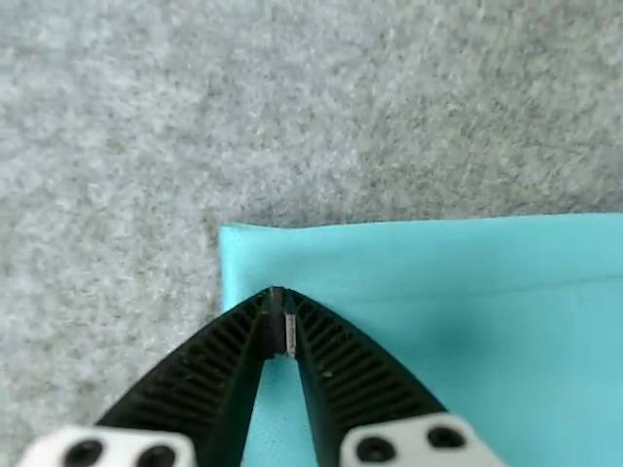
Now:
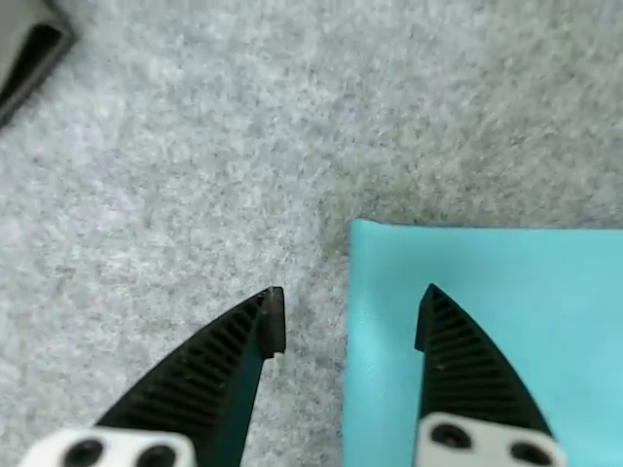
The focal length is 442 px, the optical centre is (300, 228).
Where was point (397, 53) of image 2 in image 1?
[261, 40]
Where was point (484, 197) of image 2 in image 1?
[394, 192]
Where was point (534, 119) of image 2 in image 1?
[433, 96]
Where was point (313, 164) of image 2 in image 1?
[189, 177]
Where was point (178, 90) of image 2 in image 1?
[17, 111]
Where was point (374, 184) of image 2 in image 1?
[263, 192]
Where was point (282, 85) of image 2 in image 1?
[136, 90]
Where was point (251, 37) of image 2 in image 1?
[90, 40]
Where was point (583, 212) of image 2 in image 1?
[511, 197]
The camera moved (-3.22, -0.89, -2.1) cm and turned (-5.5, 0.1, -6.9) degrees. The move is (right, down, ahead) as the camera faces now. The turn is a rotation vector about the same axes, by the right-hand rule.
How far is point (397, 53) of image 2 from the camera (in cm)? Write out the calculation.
Same point in image 1: (261, 40)
Lens distortion: small
Corrected for the turn = (261, 40) rotated by (5.5, -0.1, 6.9) degrees = (285, -16)
Parallax in x = 285 - 397 = -112 px
Pixels from centre = 285 - 300 = -15 px
Depth = (focal length * move right - pixels from centre * move ahead) / parallax = (442 * (-3.22) - (-15) * (-2.1)) / (-112) = (-1423.24 - 31.5) / (-112) = -1454.74 / (-112) = 13.0 cm
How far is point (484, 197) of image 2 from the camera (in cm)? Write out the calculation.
Same point in image 1: (394, 192)
Lens distortion: small
Corrected for the turn = (394, 192) rotated by (5.5, -0.1, 6.9) degrees = (401, 161)
Parallax in x = 401 - 484 = -83 px
Pixels from centre = 401 - 300 = 101 px
Depth = (focal length * move right - pixels from centre * move ahead) / parallax = (442 * (-3.22) - 101 * (-2.1)) / (-83) = (-1423.24 - (-212.1)) / (-83) = -1211.14 / (-83) = 14.6 cm
